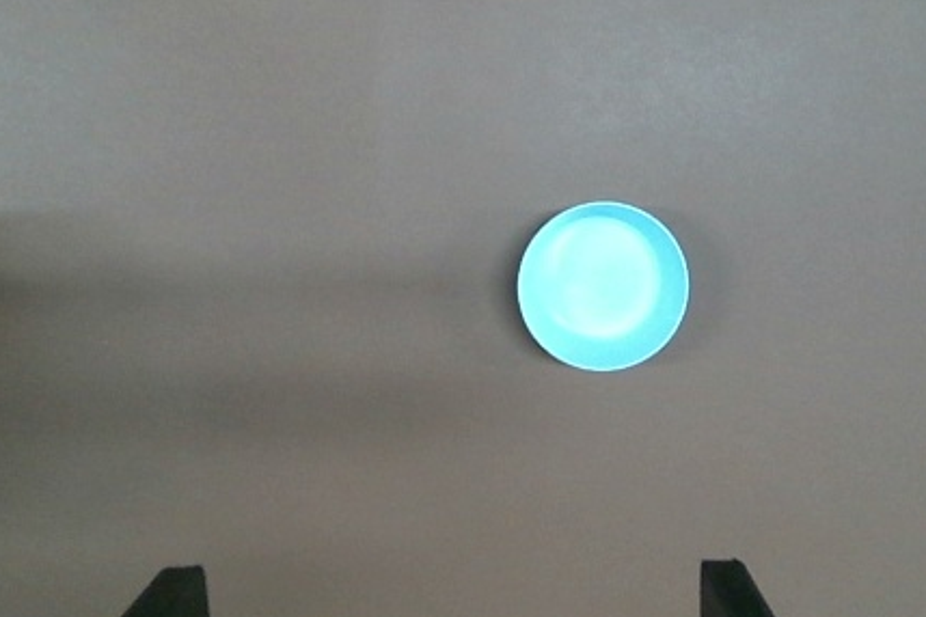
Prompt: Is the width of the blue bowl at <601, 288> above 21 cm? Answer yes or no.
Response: no

